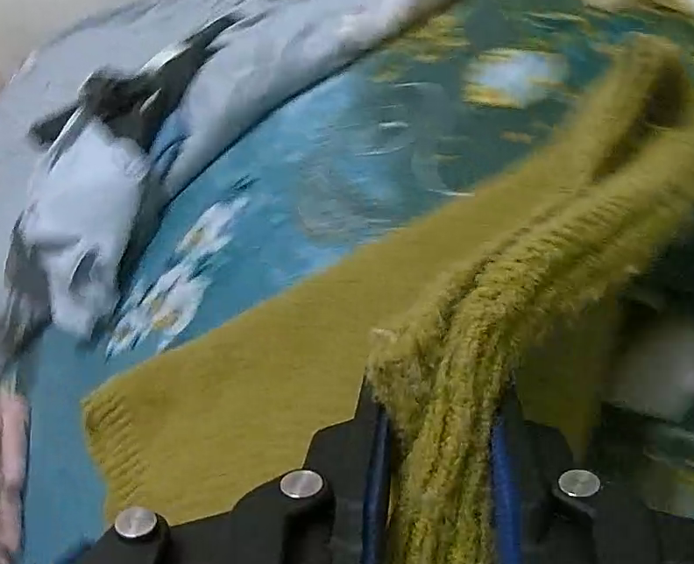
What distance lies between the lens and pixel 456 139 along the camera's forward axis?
35.7cm

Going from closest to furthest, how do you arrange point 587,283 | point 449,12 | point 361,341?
point 587,283 → point 361,341 → point 449,12

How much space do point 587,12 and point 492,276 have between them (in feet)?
1.099

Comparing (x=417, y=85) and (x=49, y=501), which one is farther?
(x=49, y=501)

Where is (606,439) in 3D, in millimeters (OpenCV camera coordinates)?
(105, 68, 198)

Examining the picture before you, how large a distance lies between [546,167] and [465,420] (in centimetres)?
19.0

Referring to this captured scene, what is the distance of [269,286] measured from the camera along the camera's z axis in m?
0.406

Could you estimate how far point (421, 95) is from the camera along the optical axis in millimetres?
416

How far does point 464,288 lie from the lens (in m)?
0.118

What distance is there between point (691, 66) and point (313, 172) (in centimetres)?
30.8

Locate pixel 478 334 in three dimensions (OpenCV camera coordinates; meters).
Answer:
(0.027, 0.011, 0.109)

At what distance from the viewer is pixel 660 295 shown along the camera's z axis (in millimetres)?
211

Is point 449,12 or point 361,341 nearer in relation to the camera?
point 361,341

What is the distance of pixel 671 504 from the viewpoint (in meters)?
0.167

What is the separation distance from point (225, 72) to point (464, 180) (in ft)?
1.267

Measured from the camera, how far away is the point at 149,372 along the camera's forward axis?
374 millimetres

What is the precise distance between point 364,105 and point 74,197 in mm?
354

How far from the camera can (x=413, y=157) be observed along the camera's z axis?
377mm

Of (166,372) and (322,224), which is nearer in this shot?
(166,372)

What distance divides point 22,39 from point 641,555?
7.142ft

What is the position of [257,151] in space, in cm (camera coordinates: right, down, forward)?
(-9.6, -13.4, 54.5)

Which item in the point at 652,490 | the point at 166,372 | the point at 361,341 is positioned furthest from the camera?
the point at 166,372

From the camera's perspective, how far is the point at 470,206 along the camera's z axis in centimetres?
27.7
